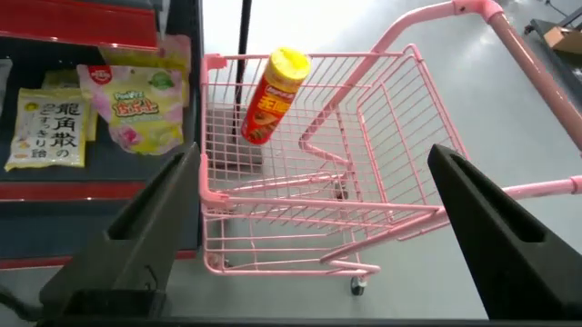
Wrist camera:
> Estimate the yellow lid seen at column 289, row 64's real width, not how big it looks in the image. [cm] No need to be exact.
roughly 7 centimeters
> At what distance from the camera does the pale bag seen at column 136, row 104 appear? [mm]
Roughly 558 millimeters.
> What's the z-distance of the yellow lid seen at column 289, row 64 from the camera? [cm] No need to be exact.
Depth: 48 centimeters.
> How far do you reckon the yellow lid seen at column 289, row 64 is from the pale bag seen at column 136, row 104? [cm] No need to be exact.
About 30 centimeters.
